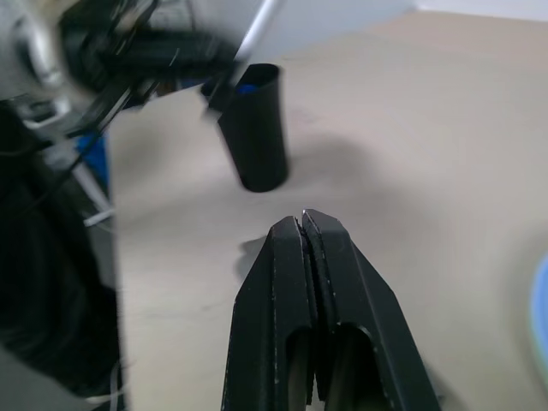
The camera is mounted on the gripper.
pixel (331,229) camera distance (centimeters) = 7.8
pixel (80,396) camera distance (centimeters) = 87.2
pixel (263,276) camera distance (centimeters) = 6.9
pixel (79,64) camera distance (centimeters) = 20.0
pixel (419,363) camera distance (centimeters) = 5.6
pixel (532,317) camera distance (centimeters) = 19.3
